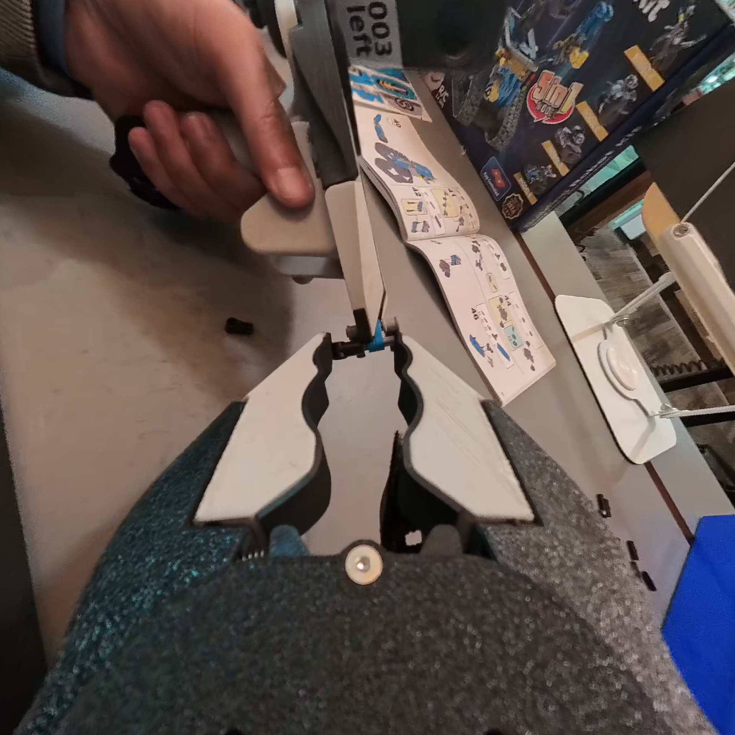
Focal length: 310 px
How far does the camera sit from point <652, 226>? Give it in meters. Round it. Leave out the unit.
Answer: 0.32
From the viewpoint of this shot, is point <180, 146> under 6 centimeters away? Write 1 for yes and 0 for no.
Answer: 0
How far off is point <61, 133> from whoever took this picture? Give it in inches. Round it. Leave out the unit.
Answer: 7
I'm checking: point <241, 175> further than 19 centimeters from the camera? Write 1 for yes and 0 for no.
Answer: 0
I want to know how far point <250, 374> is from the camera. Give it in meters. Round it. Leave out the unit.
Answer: 0.19
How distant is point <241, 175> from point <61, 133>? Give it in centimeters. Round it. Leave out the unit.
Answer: 14
